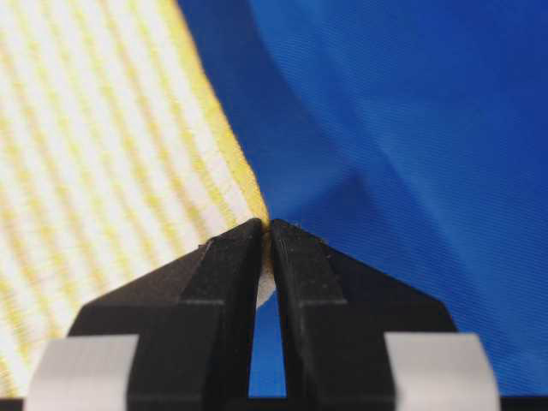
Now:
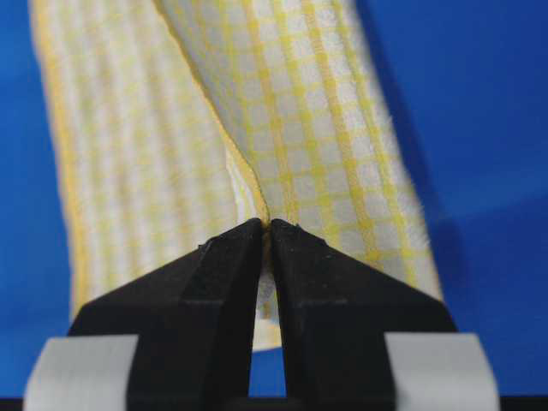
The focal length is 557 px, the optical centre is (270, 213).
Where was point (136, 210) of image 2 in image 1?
out of view
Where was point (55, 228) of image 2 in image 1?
out of view
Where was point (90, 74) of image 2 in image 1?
out of view
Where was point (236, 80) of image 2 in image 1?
out of view
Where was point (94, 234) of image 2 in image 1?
out of view
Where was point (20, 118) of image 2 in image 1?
out of view
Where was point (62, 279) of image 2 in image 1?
out of view
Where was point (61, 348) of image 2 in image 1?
on the gripper
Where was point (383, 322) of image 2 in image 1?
on the gripper
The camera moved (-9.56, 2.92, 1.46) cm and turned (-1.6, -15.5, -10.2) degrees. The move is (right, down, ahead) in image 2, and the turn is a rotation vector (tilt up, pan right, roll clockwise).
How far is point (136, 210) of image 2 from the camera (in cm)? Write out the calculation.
Match in image 1: out of view, so can't triangulate
Depth ≈ 25.1 cm
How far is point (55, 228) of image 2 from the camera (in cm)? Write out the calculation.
Match in image 1: out of view, so can't triangulate
Depth ≈ 26.3 cm
